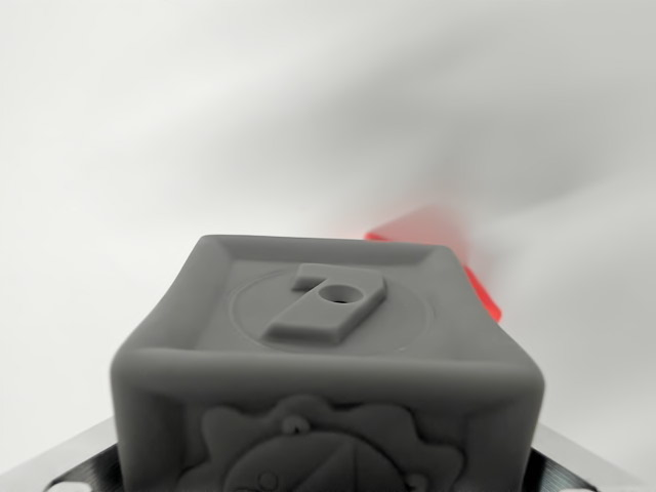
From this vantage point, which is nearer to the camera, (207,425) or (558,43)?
(207,425)

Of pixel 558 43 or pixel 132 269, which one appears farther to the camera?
pixel 132 269

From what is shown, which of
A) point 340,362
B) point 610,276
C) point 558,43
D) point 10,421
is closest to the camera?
point 340,362

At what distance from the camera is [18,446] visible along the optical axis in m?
0.290

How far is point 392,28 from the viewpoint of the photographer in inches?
8.77

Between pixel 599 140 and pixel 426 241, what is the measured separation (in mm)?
89

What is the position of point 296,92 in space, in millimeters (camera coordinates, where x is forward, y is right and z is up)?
(231, -18, 69)

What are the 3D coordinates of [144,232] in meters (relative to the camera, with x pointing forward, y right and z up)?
(0.252, -0.093, 0.007)

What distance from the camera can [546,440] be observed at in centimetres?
8.9

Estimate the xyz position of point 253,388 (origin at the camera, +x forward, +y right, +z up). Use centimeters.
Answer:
(7.0, -1.1, -1.9)

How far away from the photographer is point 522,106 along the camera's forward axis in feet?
0.760

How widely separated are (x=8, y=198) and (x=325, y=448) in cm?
23.8

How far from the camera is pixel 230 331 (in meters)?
0.078

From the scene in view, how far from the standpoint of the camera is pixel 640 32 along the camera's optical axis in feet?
0.729

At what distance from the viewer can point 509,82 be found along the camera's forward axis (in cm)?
22.9

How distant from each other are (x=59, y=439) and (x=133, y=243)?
0.126 metres

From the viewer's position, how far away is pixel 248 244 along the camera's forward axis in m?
0.104

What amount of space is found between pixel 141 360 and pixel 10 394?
0.872ft

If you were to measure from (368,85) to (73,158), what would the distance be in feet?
0.457

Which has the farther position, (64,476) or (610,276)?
(610,276)

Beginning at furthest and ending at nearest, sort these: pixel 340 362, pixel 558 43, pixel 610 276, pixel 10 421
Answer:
pixel 10 421 → pixel 610 276 → pixel 558 43 → pixel 340 362

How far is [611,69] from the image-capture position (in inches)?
8.93

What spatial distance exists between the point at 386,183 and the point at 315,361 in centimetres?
18.0
